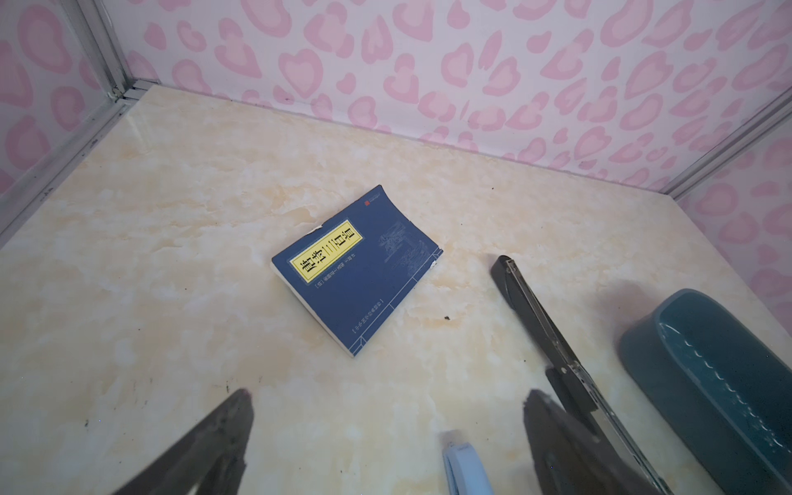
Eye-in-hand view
| the yellow label seen at (328, 250) distance from fingertips (centimetres) | 24.5 |
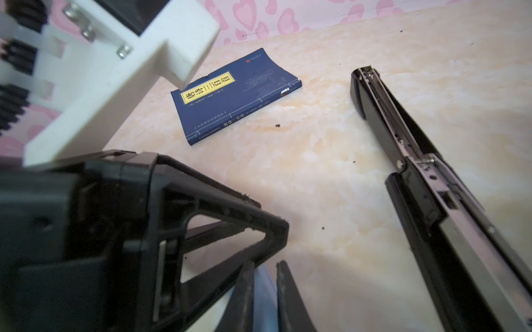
| the pale strip seen at (263, 287) distance from fingertips (centimetres) | 3.9 |
